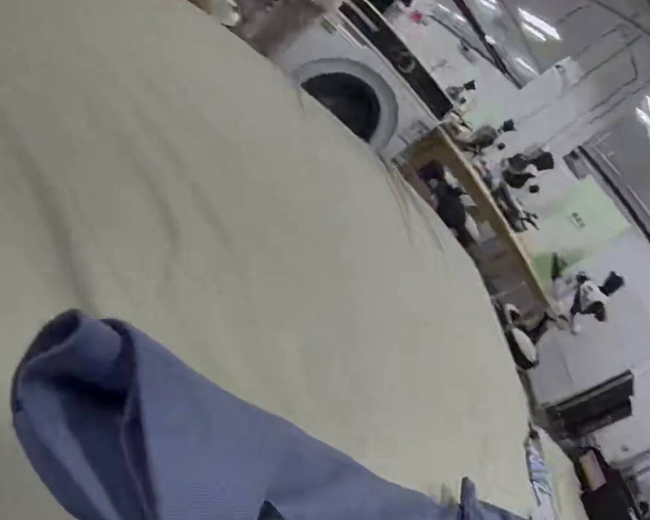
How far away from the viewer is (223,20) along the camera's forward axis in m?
1.36

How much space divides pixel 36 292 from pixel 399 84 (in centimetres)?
141.9

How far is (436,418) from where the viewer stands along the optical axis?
0.53 meters

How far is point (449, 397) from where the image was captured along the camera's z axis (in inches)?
23.95

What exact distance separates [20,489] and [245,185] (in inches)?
14.15

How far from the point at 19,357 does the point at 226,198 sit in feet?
0.85

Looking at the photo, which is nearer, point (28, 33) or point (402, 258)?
point (28, 33)

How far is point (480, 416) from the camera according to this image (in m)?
0.70

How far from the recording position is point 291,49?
1.25m

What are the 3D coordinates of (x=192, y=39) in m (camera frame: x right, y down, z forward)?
(-0.191, -0.365, 0.599)

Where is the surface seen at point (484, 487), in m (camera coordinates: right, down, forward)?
(0.276, 0.342, 0.578)

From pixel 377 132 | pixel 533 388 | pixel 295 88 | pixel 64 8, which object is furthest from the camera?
pixel 533 388

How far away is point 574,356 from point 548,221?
1.72 meters

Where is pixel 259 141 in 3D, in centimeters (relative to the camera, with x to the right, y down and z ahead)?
(-8.2, -15.9, 53.9)

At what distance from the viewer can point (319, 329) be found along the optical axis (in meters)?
0.40

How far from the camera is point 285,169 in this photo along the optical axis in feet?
1.80

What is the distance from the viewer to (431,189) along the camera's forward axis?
16.180 ft

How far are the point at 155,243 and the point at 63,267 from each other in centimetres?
8.0

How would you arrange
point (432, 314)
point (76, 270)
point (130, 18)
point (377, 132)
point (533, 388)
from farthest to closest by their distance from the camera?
point (533, 388) → point (377, 132) → point (432, 314) → point (130, 18) → point (76, 270)

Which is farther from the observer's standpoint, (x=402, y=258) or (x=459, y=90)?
(x=459, y=90)

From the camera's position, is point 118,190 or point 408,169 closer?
point 118,190

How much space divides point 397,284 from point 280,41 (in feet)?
3.37

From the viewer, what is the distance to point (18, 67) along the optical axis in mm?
256
